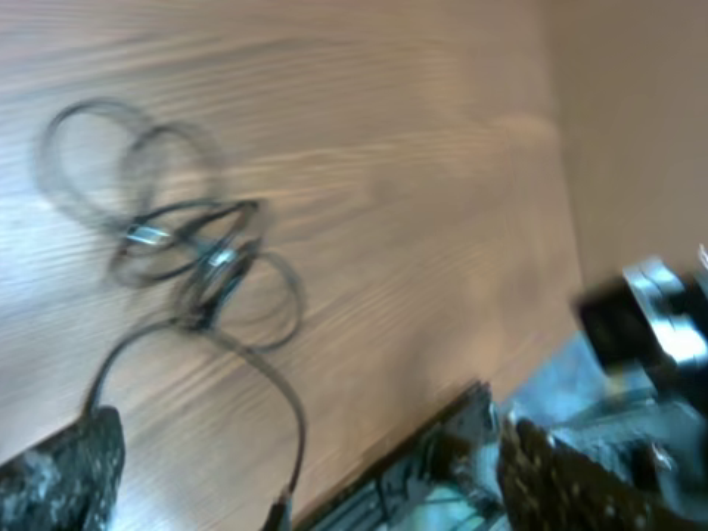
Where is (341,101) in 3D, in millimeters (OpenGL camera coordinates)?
(-16, 188, -547)

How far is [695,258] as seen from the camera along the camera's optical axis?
85.5 cm

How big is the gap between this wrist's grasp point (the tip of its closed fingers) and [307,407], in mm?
424

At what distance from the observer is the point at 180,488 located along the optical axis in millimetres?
401

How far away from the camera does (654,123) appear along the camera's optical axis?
2.751 ft

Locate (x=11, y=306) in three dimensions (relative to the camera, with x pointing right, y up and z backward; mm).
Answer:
(-243, -29, -319)

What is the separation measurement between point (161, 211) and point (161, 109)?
8.8 centimetres

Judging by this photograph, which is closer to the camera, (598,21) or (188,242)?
(188,242)

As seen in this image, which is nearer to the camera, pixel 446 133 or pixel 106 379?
pixel 106 379

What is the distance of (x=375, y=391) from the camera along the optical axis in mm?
570

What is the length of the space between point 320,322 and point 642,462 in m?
0.362

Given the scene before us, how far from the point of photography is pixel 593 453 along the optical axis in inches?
7.12

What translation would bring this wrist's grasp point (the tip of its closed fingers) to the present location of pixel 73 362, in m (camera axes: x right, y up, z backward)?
(-0.205, -0.039, -0.251)

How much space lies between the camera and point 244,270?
1.482 feet

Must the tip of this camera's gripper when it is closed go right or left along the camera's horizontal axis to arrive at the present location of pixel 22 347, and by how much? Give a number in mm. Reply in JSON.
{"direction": "left", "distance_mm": 229}

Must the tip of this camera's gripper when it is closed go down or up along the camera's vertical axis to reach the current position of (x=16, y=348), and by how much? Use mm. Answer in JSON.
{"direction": "down", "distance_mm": 25}

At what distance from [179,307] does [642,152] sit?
82.8 centimetres

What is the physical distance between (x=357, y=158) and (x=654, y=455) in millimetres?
439

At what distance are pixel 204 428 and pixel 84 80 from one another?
307 mm

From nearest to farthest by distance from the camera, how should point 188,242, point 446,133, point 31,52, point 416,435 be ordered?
point 31,52 → point 188,242 → point 416,435 → point 446,133

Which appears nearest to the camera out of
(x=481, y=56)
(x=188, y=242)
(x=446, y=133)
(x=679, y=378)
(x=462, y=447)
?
(x=679, y=378)

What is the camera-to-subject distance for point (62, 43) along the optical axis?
34.7cm

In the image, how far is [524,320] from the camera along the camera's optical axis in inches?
32.33

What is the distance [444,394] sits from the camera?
0.664m

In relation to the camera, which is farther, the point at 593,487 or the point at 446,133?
the point at 446,133

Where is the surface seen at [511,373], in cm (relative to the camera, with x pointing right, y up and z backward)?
(24.8, -17.3, -78.5)

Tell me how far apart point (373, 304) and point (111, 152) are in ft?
1.072
